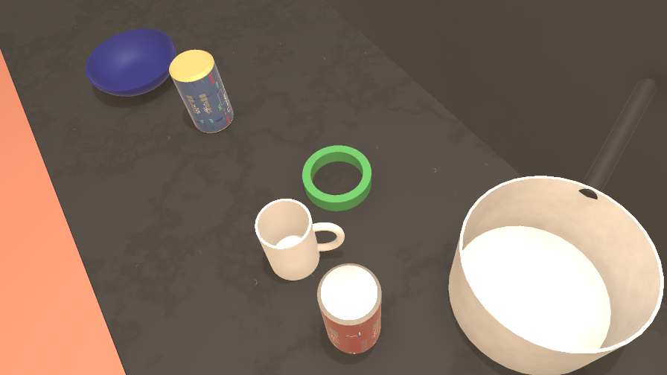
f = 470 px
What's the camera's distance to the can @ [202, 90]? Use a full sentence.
The can @ [202, 90] appears at a camera distance of 69.1 cm.

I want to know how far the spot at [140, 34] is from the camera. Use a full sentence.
From the look of it, the spot at [140, 34] is 86.6 cm from the camera.

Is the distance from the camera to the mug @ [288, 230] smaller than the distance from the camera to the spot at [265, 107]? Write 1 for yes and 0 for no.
1

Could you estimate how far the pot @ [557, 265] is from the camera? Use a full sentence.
The pot @ [557, 265] lies at roughly 60.2 cm from the camera.

